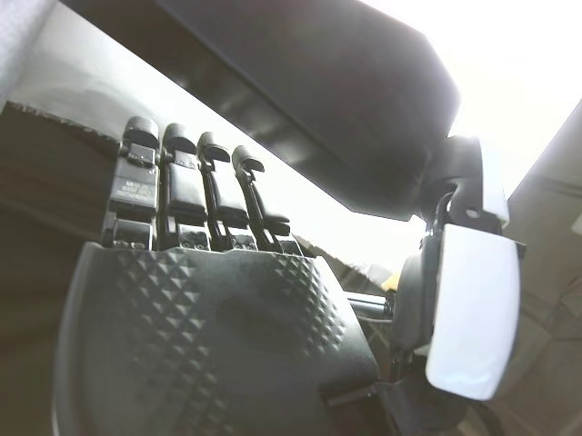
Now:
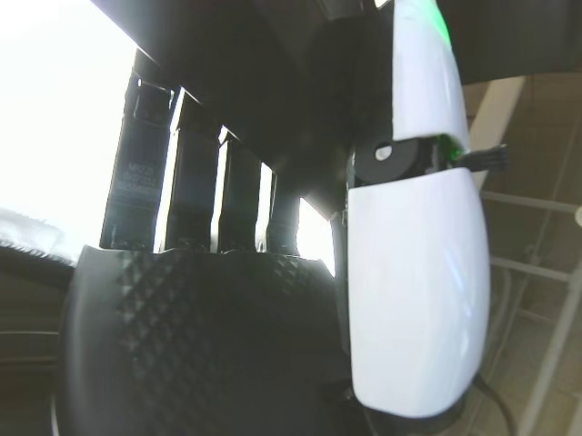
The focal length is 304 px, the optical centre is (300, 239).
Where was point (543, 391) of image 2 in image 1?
out of view
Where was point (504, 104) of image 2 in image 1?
out of view
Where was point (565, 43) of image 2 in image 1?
out of view
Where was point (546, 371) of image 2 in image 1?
out of view
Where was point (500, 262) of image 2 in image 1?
out of view
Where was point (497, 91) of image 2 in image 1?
out of view
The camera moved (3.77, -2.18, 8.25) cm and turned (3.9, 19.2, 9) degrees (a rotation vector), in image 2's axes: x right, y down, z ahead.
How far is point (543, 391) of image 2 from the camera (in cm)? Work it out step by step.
In image 1: out of view, so can't triangulate
Depth ≈ 166.4 cm
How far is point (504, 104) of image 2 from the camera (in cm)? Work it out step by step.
In image 1: out of view, so can't triangulate
Depth ≈ 214.1 cm
